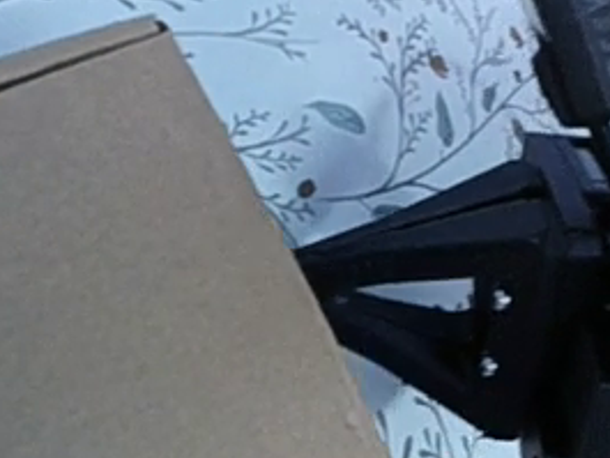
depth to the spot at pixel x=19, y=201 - 13 centimeters.
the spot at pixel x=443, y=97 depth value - 32 centimeters.
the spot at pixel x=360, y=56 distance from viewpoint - 29 centimeters.
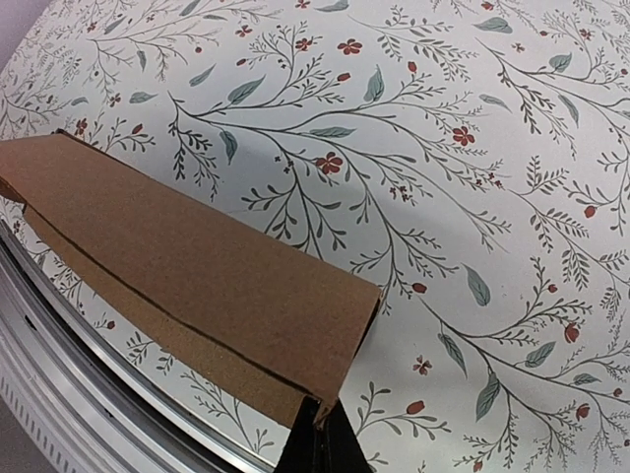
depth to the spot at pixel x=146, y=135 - 24 centimeters.
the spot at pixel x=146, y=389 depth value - 20 centimeters.
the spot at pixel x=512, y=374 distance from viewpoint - 16 centimeters.
